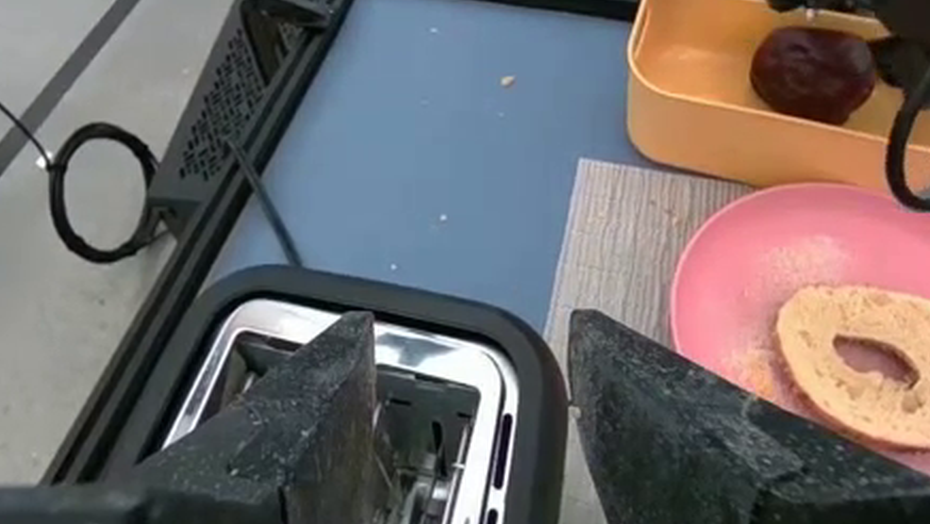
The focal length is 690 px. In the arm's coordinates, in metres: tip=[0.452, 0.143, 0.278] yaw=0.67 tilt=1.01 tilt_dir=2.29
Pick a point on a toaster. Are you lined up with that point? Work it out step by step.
Toaster: at (535, 459)
Going straight down, the gripper lands at: (488, 513)
Error right in the picture ≈ 0.014 m
Error up in the picture ≈ 0.014 m
Picture right, in the arm's axes = (cos(yaw), sin(yaw)) = (cos(0.67), sin(0.67)) = (0.784, 0.621)
Picture up, in the arm's axes = (-sin(yaw), cos(yaw)) = (-0.621, 0.784)
Move = error right × picture right + error up × picture up = 0.014 × (0.784, 0.621) + 0.014 × (-0.621, 0.784) = (0.002, 0.020) m
Goal = tip + move = (0.452, 0.143) + (0.002, 0.020) = (0.454, 0.163) m
Distance to move = √(0.002² + 0.020²) = 0.02010 m
Lined up (within 0.02 m)? 0.02010 ≥ 0.02, so no
